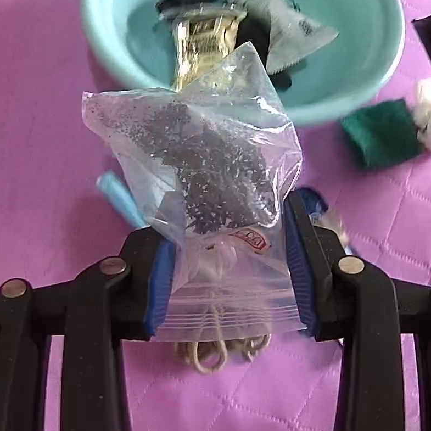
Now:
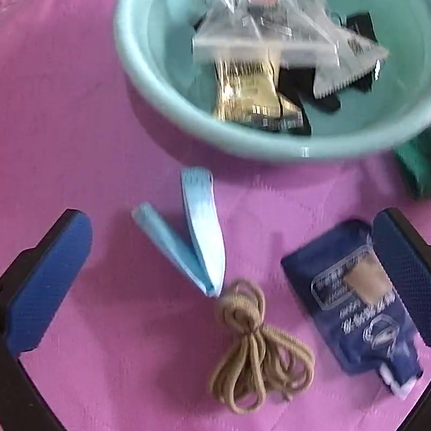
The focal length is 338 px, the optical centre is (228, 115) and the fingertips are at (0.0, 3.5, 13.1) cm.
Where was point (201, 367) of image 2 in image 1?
[166, 330]
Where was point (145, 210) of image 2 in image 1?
[109, 178]
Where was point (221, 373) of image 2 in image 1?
[184, 334]
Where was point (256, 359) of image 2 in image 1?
[216, 322]
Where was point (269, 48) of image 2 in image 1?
[225, 27]
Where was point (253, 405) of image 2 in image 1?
[217, 364]
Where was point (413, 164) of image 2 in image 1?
[359, 138]
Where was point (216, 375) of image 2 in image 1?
[180, 337]
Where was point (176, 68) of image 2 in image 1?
[137, 46]
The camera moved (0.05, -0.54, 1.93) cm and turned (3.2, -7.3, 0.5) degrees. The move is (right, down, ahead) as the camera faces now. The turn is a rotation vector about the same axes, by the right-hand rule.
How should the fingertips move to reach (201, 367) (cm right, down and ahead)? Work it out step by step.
In image 1: (166, 330)
Lens distortion: too large to triangulate
Depth ≈ 19.6 cm
Right of the camera ≈ -2.0 cm
Down from the camera ≈ 18.4 cm
Offset = (right, down, depth) - fingertips = (-2.0, 18.4, 19.6) - (0.0, 3.5, 13.1) = (-2.0, 14.9, 6.5) cm
Between the fingers? no
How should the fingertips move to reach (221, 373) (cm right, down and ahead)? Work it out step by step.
In image 1: (184, 334)
Lens distortion: too large to triangulate
Depth ≈ 18.0 cm
Right of the camera ≈ -0.5 cm
Down from the camera ≈ 17.4 cm
Offset = (right, down, depth) - fingertips = (-0.5, 17.4, 18.0) - (0.0, 3.5, 13.1) = (-0.5, 13.9, 4.9) cm
Between the fingers? no
